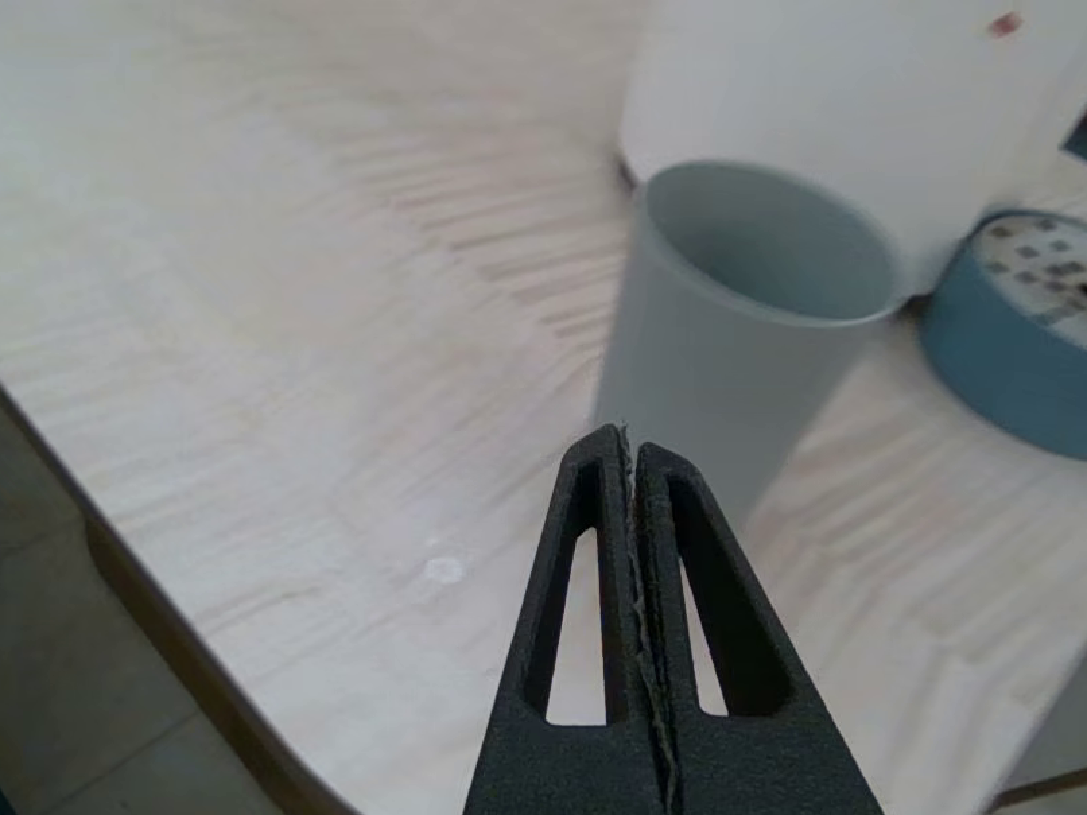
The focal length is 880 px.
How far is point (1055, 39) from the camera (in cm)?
33.7
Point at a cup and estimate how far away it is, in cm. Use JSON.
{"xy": [764, 278], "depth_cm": 28.9}
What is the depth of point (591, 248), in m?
0.447
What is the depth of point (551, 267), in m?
0.429
